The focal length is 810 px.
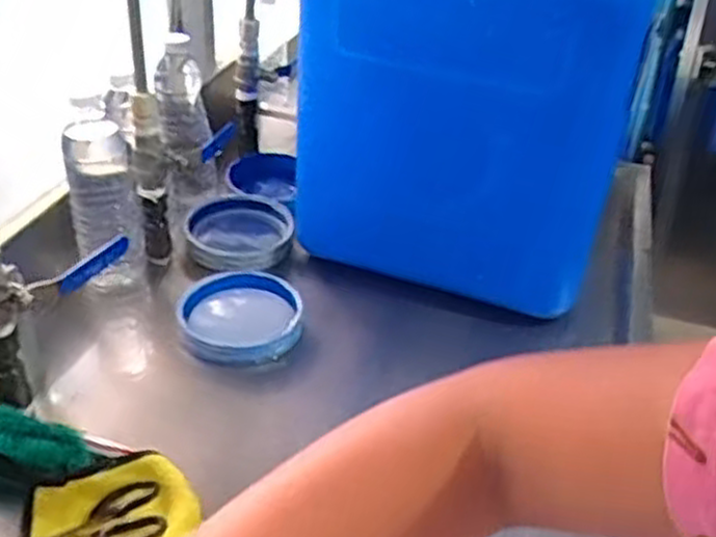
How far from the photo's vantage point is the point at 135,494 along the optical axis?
2.096 feet

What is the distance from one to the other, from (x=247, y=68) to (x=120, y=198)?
26.7 cm

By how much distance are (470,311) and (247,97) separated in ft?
1.326

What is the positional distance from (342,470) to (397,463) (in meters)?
0.024

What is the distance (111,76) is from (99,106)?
0.062m

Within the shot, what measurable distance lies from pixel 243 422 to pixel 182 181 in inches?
13.84

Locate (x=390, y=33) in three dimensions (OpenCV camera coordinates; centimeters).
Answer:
(2.9, -21.2, 72.6)

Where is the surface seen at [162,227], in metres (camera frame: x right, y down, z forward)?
(-0.208, -0.043, 0.874)

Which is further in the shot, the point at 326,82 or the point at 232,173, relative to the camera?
the point at 232,173

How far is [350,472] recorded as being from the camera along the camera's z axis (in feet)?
1.186

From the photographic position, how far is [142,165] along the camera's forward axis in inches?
32.68

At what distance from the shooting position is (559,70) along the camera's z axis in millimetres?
727

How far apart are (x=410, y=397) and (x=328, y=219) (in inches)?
19.16

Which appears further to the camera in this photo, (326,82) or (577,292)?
(577,292)

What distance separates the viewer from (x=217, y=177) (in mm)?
998

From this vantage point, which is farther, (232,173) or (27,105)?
(232,173)

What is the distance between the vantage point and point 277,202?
0.986m

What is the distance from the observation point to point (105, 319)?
880mm

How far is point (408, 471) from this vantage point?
1.181 feet

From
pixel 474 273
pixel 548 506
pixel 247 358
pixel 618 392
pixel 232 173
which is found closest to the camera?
pixel 618 392

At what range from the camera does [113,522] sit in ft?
2.017

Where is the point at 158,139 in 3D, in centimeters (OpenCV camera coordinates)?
(-19.9, -12.9, 81.5)

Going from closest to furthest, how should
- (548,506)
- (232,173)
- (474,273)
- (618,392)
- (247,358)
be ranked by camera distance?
1. (618,392)
2. (548,506)
3. (247,358)
4. (474,273)
5. (232,173)
